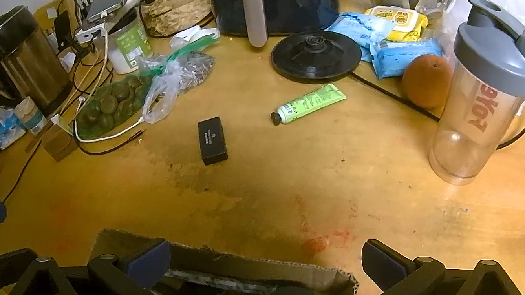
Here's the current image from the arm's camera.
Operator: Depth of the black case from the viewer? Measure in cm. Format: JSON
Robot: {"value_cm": 38.1}
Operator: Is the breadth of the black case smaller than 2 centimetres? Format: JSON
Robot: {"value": false}
